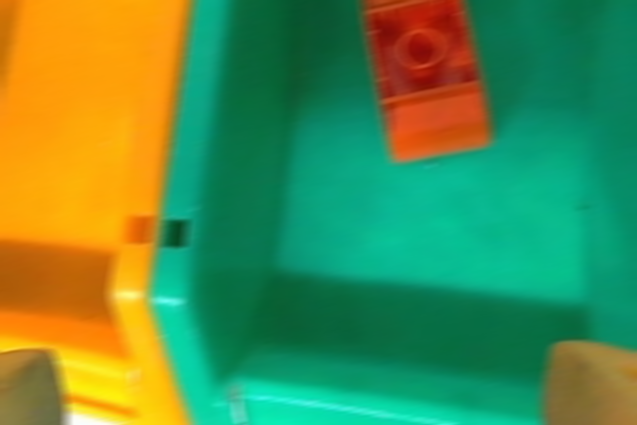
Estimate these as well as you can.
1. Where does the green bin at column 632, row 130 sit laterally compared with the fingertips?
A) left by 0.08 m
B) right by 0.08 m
B) right by 0.08 m
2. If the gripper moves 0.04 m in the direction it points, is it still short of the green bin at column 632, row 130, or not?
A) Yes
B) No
A) Yes
